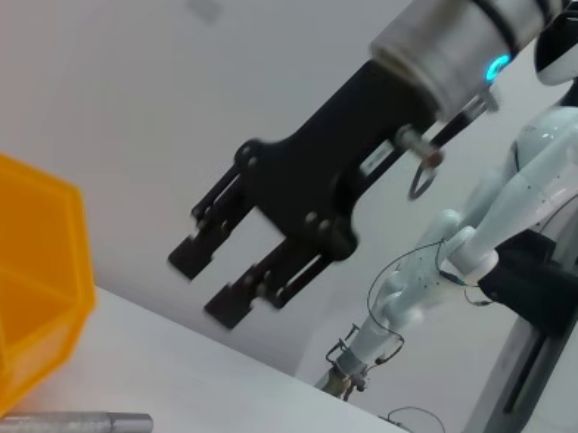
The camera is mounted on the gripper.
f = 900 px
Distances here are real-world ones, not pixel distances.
(1) How far is it from the spot at pixel [533, 97] over to the spot at pixel [400, 361]? Answer in a sentence.
Solution: Between the spot at pixel [533, 97] and the spot at pixel [400, 361], the distance is 0.76 m.
(2) I need to know which of the spot at pixel [339, 368] and the spot at pixel [129, 311] is farther from the camera. Answer in a sentence.
Solution: Out of the spot at pixel [339, 368] and the spot at pixel [129, 311], the one further from the camera is the spot at pixel [339, 368].
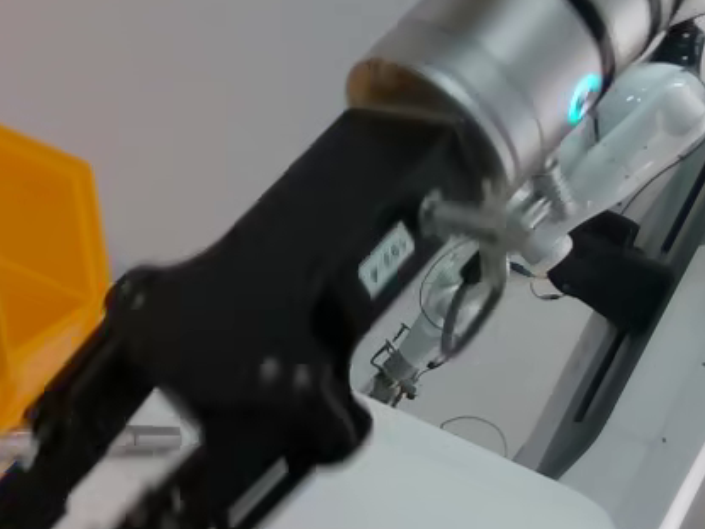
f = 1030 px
(3) How far is it from the spot at pixel [89, 255] over to the spot at pixel [116, 102]? Answer in a sentence.
Solution: Between the spot at pixel [89, 255] and the spot at pixel [116, 102], the distance is 0.30 m.
(4) I need to know which of the spot at pixel [530, 308] and the spot at pixel [637, 482] is farther from the camera. Answer in a sentence.
Solution: Out of the spot at pixel [530, 308] and the spot at pixel [637, 482], the one further from the camera is the spot at pixel [530, 308].
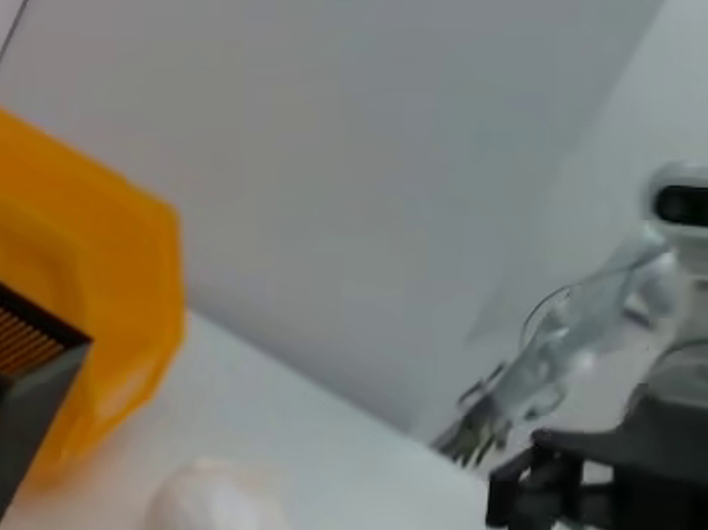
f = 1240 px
(5) How far is it from the spot at pixel [13, 410] over to the spot at pixel [217, 259]? Answer in a sentence.
Solution: Between the spot at pixel [13, 410] and the spot at pixel [217, 259], the distance is 0.54 m.
(6) I need to know which of the spot at pixel [672, 133] and the spot at pixel [56, 182] is farther from the camera. Answer in a sentence.
Solution: Out of the spot at pixel [672, 133] and the spot at pixel [56, 182], the one further from the camera is the spot at pixel [672, 133].
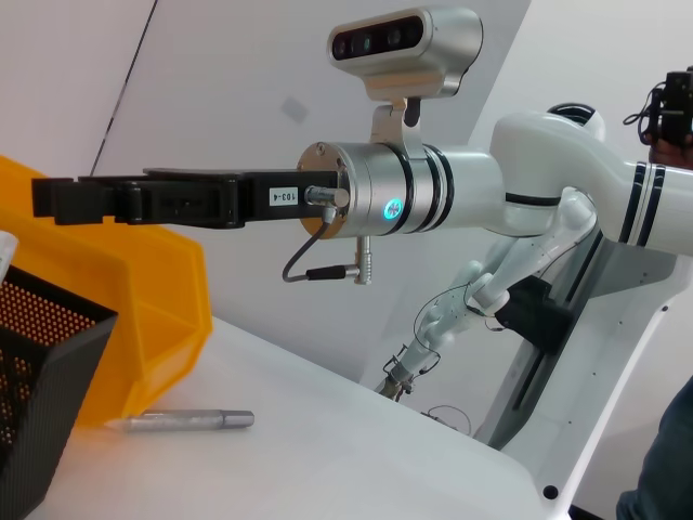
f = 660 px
(7) How far is it from the spot at pixel [188, 112] over to the spot at pixel [42, 400]? Answer in a sentence.
Solution: Between the spot at pixel [188, 112] and the spot at pixel [42, 400], the distance is 0.57 m.
(8) I need to know which of the spot at pixel [600, 243] and the spot at pixel [510, 476] is farther from the camera. Answer in a sentence.
Solution: Out of the spot at pixel [600, 243] and the spot at pixel [510, 476], the one further from the camera is the spot at pixel [600, 243].
